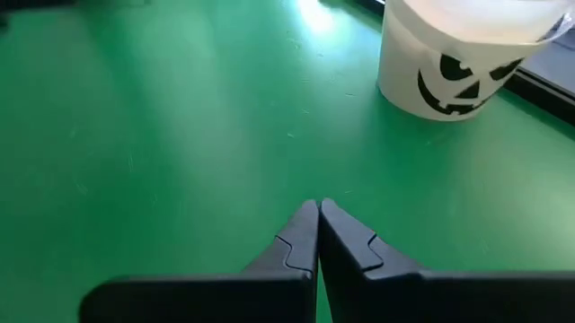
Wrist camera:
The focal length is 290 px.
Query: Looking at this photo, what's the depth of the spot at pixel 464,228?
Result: 8.0 in
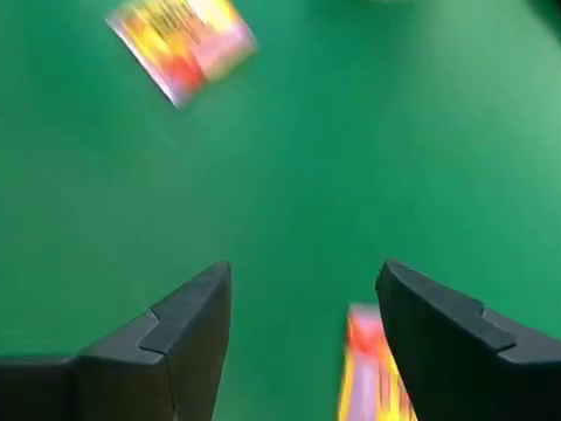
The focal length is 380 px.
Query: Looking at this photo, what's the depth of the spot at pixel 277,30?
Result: 11.1 in
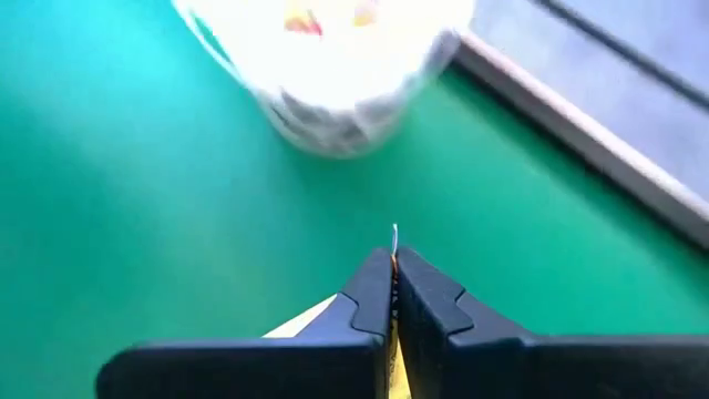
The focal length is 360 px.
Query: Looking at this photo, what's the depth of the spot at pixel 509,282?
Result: 9.1 in
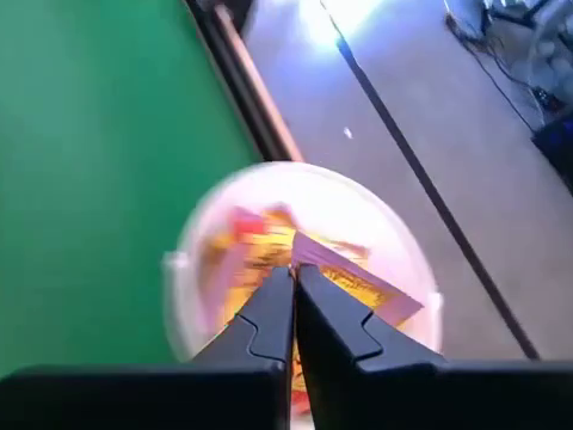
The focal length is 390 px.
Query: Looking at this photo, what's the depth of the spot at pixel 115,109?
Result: 13.1 in
